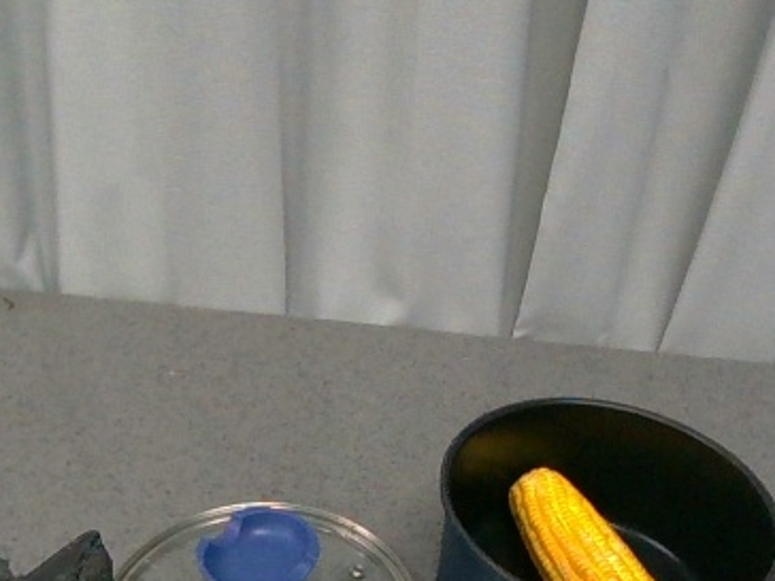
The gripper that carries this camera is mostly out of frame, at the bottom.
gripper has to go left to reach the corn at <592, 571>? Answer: no
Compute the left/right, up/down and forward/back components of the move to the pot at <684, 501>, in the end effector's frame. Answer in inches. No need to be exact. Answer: right: 6 inches, then down: 9 inches, then forward: 12 inches
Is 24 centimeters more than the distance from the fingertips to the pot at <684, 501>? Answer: no
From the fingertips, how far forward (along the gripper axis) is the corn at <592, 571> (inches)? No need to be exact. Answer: 9 inches
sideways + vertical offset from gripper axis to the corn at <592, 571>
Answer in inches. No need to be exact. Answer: right: 4 inches, then down: 8 inches
